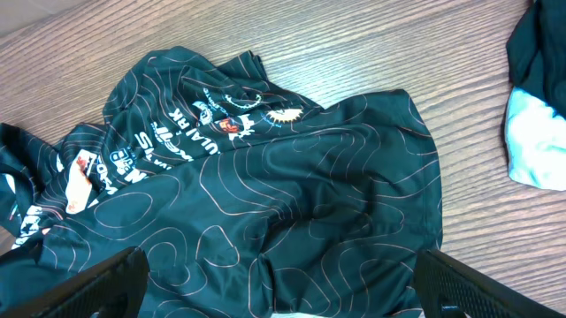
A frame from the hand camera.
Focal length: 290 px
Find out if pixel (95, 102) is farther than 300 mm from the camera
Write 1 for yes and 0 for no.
1

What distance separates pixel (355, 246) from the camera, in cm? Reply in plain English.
Pixel (355, 246) appears at a camera distance of 29.8 cm.

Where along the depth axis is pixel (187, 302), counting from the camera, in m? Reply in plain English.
Along the camera's viewing axis, pixel (187, 302) is 0.322 m out.

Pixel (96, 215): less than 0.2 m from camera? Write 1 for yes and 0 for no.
0

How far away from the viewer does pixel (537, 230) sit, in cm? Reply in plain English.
Pixel (537, 230) appears at a camera distance of 28.8 cm.

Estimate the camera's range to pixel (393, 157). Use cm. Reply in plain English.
The camera is separated from pixel (393, 157) by 30.0 cm.

